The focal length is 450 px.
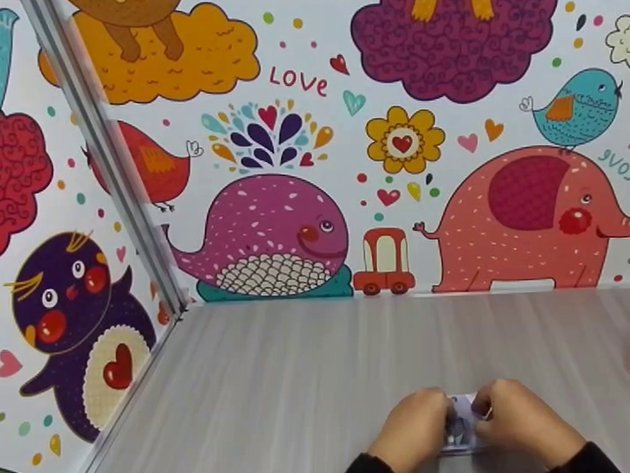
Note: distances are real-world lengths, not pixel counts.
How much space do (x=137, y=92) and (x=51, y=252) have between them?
296mm

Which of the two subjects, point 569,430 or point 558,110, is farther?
point 558,110

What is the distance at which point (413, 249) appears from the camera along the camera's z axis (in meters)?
0.934

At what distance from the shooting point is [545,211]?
0.831m

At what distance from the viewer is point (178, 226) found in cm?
99.7

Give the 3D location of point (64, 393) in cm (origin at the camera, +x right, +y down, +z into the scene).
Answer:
(-38.9, 25.1, 80.5)

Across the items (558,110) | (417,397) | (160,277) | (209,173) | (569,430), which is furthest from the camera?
(160,277)

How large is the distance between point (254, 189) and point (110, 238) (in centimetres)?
27.5

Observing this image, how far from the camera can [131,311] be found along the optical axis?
97.5cm

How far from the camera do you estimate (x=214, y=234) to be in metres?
0.994

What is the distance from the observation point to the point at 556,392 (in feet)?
2.248

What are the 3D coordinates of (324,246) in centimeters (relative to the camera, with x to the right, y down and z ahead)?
(2.3, 2.2, 96.6)

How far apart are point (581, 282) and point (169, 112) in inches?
35.07

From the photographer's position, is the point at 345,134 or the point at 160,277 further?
the point at 160,277

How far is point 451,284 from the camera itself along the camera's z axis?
0.961 meters

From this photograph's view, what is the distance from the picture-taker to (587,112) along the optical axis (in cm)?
71.8

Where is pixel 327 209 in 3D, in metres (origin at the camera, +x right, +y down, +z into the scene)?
(0.027, -0.053, 0.915)

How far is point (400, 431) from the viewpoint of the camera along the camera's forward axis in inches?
22.16

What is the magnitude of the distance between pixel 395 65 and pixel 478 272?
1.503ft

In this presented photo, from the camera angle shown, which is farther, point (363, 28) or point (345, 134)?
point (345, 134)

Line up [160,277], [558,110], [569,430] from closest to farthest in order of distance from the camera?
[569,430] → [558,110] → [160,277]

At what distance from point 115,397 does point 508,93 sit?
0.900m

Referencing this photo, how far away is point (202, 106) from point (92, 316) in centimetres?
41.1
